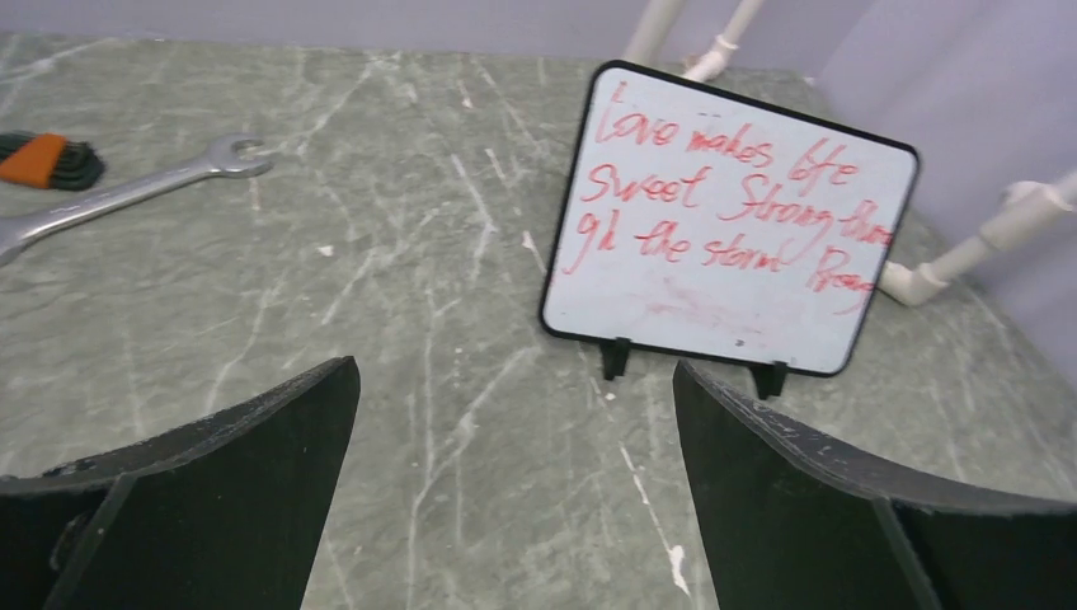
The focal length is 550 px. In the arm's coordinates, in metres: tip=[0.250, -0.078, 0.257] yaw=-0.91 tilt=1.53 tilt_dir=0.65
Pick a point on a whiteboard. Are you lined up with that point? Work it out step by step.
Whiteboard: at (734, 197)
Going straight down, the gripper lands at: (410, 563)
Error right in the picture ≈ 0.201 m
Error up in the picture ≈ 0.259 m
Picture right, in the arm's axes = (cos(yaw), sin(yaw)) = (cos(-0.91), sin(-0.91)) = (0.614, -0.790)
Picture up, in the arm's axes = (-sin(yaw), cos(yaw)) = (0.790, 0.614)
Move = error right × picture right + error up × picture up = 0.201 × (0.614, -0.790) + 0.259 × (0.790, 0.614) = (0.328, 0.000) m
Goal = tip + move = (0.250, -0.078) + (0.328, 0.000) = (0.578, -0.078) m
Distance to move = √(0.328² + 0.000²) = 0.328 m
Lined up (within 0.02 m)? 0.328 ≥ 0.02, so no
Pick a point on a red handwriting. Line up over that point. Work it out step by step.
Red handwriting: at (659, 189)
Going straight down, the gripper lands at: (410, 563)
Error right in the picture ≈ 0.138 m
Error up in the picture ≈ 0.252 m
Picture right, in the arm's axes = (cos(yaw), sin(yaw)) = (cos(-0.91), sin(-0.91)) = (0.614, -0.790)
Picture up, in the arm's axes = (-sin(yaw), cos(yaw)) = (0.790, 0.614)
Move = error right × picture right + error up × picture up = 0.138 × (0.614, -0.790) + 0.252 × (0.790, 0.614) = (0.284, 0.046) m
Goal = tip + move = (0.250, -0.078) + (0.284, 0.046) = (0.534, -0.032) m
Distance to move = √(0.284² + 0.046²) = 0.288 m
Already lined up (within 0.02 m)? 0.288 ≥ 0.02, so no
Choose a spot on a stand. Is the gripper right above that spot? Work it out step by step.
Stand: at (769, 374)
Going straight down, the gripper lands at: (410, 563)
Error right in the picture ≈ 0.286 m
Error up in the picture ≈ 0.171 m
Picture right, in the arm's axes = (cos(yaw), sin(yaw)) = (cos(-0.91), sin(-0.91)) = (0.614, -0.790)
Picture up, in the arm's axes = (-sin(yaw), cos(yaw)) = (0.790, 0.614)
Move = error right × picture right + error up × picture up = 0.286 × (0.614, -0.790) + 0.171 × (0.790, 0.614) = (0.311, -0.121) m
Goal = tip + move = (0.250, -0.078) + (0.311, -0.121) = (0.561, -0.199) m
Distance to move = √(0.311² + (-0.121)²) = 0.334 m
Lined up (within 0.02 m)? 0.334 ≥ 0.02, so no
